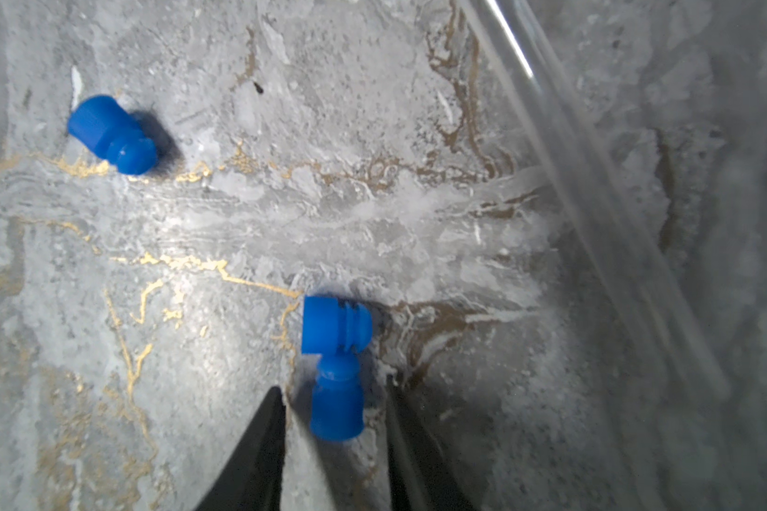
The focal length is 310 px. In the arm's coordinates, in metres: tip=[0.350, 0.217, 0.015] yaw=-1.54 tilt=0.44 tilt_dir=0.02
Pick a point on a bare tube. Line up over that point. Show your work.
Bare tube: at (634, 272)
Going straight down, the gripper lands at: (341, 408)
Gap right in the picture: about 0.092 m
Gap up in the picture: about 0.038 m
Picture right, in the arm's axes = (cos(yaw), sin(yaw)) = (cos(-1.54), sin(-1.54)) = (0.031, -1.000)
Picture up, in the arm's axes = (-sin(yaw), cos(yaw)) = (1.000, 0.031)
Move = gap right * picture right + gap up * picture up = 0.092 * (0.031, -1.000) + 0.038 * (1.000, 0.031) = (0.041, -0.091) m
New position = tip + move = (0.350, 0.217) + (0.041, -0.091) = (0.391, 0.126) m
Length of the move = sqrt(0.041^2 + (-0.091)^2) = 0.100 m
Lined up before moving (within 0.02 m)? 0.100 >= 0.02, so no
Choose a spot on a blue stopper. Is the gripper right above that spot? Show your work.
Blue stopper: at (102, 125)
Going straight down, the gripper lands at: (341, 408)
Gap right in the picture: about -0.070 m
Gap up in the picture: about 0.079 m
Picture right, in the arm's axes = (cos(yaw), sin(yaw)) = (cos(-1.54), sin(-1.54)) = (0.031, -1.000)
Picture up, in the arm's axes = (-sin(yaw), cos(yaw)) = (1.000, 0.031)
Move = gap right * picture right + gap up * picture up = -0.070 * (0.031, -1.000) + 0.079 * (1.000, 0.031) = (0.077, 0.072) m
New position = tip + move = (0.350, 0.217) + (0.077, 0.072) = (0.427, 0.289) m
Length of the move = sqrt(0.077^2 + 0.072^2) = 0.105 m
Lined up (within 0.02 m)? 0.105 >= 0.02, so no
